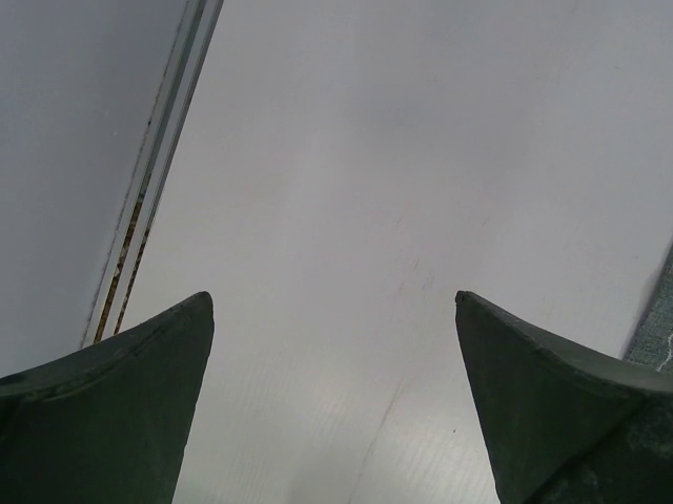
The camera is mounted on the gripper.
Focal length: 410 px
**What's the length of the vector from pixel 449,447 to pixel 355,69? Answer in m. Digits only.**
0.272

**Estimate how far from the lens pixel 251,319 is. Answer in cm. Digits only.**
30.9

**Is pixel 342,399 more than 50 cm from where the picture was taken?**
no

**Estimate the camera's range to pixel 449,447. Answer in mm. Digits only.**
281

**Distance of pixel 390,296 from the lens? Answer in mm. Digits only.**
286

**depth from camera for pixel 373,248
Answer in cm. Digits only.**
28.8

